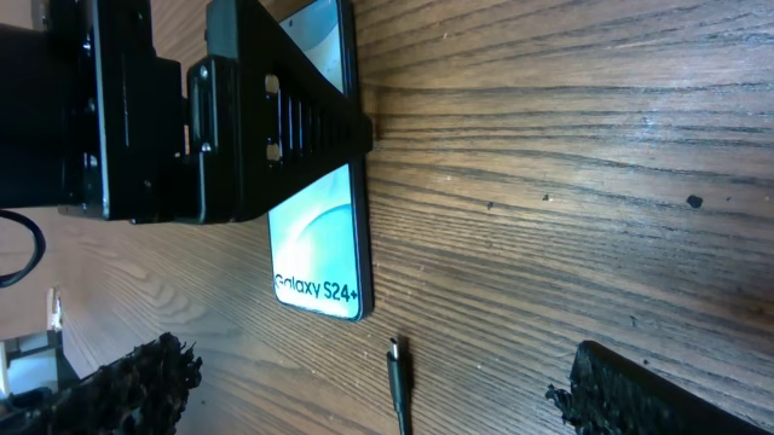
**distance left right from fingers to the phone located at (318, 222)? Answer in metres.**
Around 0.034 metres to the left.

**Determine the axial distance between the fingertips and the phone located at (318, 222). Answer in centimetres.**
Roughly 11.0 centimetres.

